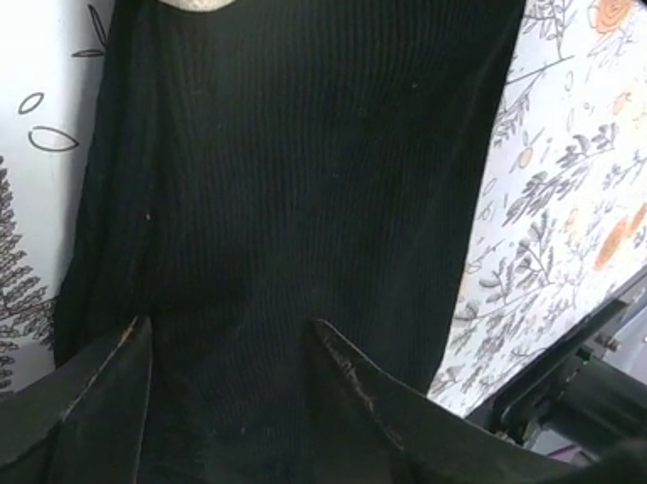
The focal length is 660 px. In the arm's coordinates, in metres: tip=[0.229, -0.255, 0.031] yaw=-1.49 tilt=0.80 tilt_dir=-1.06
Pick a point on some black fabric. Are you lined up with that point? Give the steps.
Black fabric: pixel (288, 153)
Where the gripper would land if lowered straight down: (197, 315)
Error right in the picture ≈ 0.025 m
Error up in the picture ≈ 0.034 m
Picture right, in the arm's axes = (cos(yaw), sin(yaw)) = (cos(-1.49), sin(-1.49)) = (0.081, -0.997)
Picture up, in the arm's axes = (-sin(yaw), cos(yaw)) = (0.997, 0.081)
Move = error right · picture right + error up · picture up = 0.025 · (0.081, -0.997) + 0.034 · (0.997, 0.081) = (0.036, -0.022) m
Goal = tip + move = (0.229, -0.255) + (0.036, -0.022) = (0.265, -0.277) m
Distance to move = √(0.036² + (-0.022)²) = 0.042 m
Lined up (within 0.02 m)? 0.042 ≥ 0.02, so no
